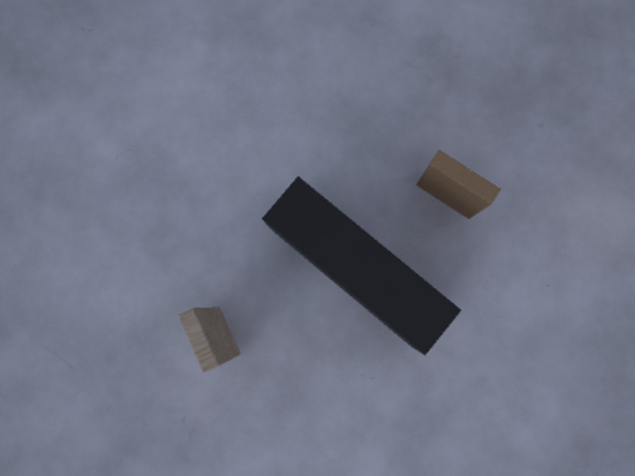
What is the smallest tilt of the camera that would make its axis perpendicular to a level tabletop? 7 degrees
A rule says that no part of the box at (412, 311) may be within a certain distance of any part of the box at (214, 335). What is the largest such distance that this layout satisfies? 66 mm
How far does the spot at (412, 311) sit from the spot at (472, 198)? 84 mm
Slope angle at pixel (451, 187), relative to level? 89 degrees
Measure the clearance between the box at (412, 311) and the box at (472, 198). 58 mm
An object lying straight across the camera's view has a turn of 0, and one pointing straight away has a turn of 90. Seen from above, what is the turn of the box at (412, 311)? 40 degrees
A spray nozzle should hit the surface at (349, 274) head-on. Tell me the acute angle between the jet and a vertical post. 1 degree
